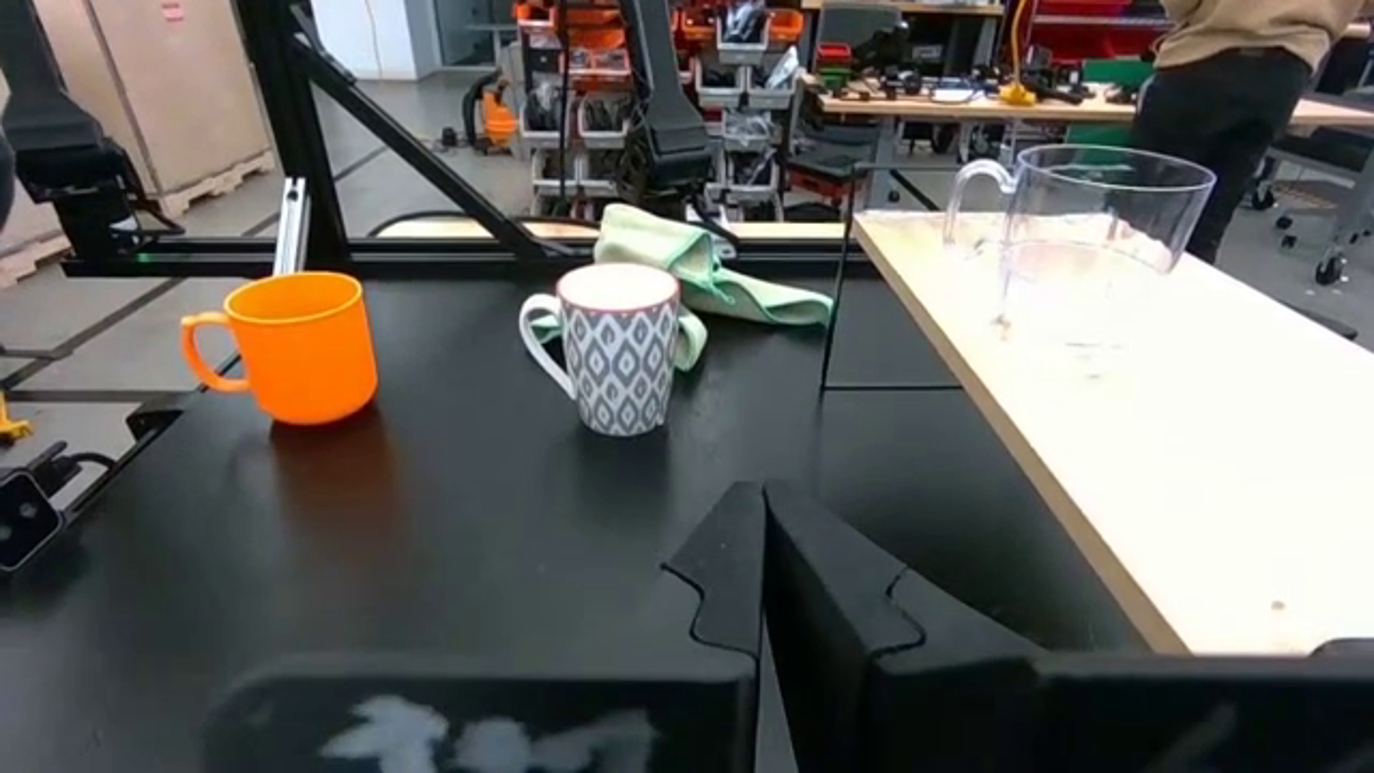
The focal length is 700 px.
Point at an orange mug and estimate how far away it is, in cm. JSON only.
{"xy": [301, 342], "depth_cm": 46.3}
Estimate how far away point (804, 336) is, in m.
0.652
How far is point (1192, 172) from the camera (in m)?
0.286
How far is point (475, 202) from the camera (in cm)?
72.4
